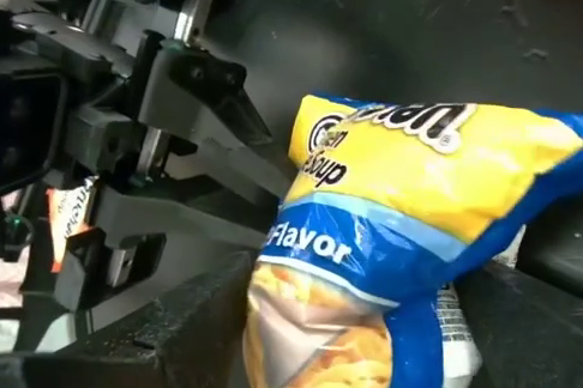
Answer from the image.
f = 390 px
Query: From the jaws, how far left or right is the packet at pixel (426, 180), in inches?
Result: Right by 0.5 in
